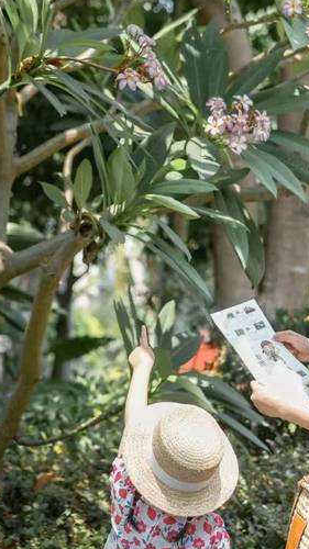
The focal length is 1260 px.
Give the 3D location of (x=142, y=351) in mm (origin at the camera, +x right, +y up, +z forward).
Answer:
(-26, -169, 2771)

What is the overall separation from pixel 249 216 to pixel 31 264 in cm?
66

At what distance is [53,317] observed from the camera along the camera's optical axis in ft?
28.9

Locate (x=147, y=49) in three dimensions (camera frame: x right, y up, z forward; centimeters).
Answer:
(-2, 57, 315)

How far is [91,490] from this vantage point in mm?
4253

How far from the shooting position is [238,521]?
4069 mm

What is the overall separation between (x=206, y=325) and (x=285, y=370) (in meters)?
4.10

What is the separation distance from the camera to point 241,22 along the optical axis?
3.70 meters

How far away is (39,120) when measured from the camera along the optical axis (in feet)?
21.6

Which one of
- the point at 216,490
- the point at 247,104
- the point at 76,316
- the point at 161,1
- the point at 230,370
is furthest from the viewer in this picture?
the point at 76,316

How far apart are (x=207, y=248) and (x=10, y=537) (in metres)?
4.00

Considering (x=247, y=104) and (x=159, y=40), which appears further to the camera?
(x=159, y=40)

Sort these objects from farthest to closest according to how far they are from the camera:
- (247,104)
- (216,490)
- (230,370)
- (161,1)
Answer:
(230,370)
(161,1)
(247,104)
(216,490)

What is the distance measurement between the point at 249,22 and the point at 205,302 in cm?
89

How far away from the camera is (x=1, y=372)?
23.4 ft

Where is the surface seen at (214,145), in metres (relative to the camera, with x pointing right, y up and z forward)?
(0.17, 0.36, 3.46)

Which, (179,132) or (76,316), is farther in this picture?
(76,316)

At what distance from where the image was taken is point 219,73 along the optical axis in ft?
11.7

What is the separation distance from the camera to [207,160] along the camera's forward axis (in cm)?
340

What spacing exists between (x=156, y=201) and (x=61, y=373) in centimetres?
350

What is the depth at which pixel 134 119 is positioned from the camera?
346cm

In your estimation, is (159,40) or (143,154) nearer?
(143,154)

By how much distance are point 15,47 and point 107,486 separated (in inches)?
67.4
